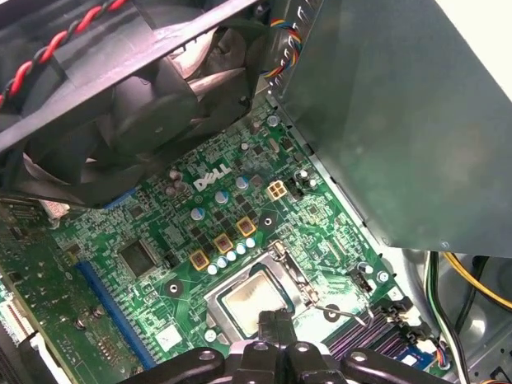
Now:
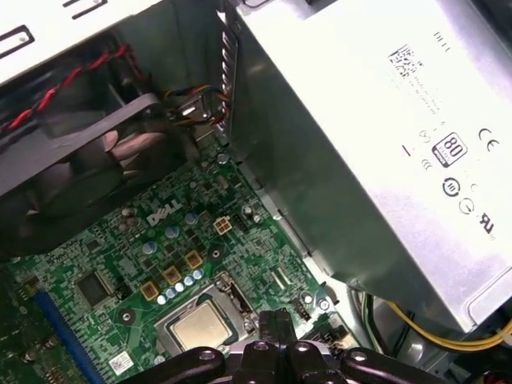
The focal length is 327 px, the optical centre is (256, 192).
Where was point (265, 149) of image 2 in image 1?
[337, 96]
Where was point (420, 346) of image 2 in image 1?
[481, 323]
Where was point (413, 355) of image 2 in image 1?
[475, 333]
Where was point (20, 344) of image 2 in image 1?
[70, 310]
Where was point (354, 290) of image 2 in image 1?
[412, 262]
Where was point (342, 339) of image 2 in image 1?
[407, 311]
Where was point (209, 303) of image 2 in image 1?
[262, 273]
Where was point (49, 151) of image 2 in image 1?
[153, 42]
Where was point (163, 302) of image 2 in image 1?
[214, 272]
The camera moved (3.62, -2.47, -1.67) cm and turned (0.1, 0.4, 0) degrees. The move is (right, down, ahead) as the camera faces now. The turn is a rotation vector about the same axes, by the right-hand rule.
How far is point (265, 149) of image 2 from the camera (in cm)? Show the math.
In image 1: (337, 96)
Lens distortion: small
Corrected for the turn = (337, 96) rotated by (-0.1, -0.4, 0) degrees = (335, 97)
Shift in x = 335 - 265 = 70 px
Pixels from centre = 335 - 256 = 79 px
Depth = (focal length * move right - pixels from centre * move ahead) / shift = (327 * 3.62 - 79 * (-1.67)) / 70 = (1183.74 - (-131.93)) / 70 = 1315.67 / 70 = 18.8 cm
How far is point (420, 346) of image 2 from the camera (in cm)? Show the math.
In image 1: (481, 323)
Lens distortion: small
Corrected for the turn = (481, 323) rotated by (-0.1, -0.4, 0) degrees = (478, 323)
Shift in x = 478 - 420 = 58 px
Pixels from centre = 478 - 256 = 222 px
Depth = (focal length * move right - pixels from centre * move ahead) / shift = (327 * 3.62 - 222 * (-1.67)) / 58 = (1183.74 - (-370.74)) / 58 = 1554.48 / 58 = 26.8 cm
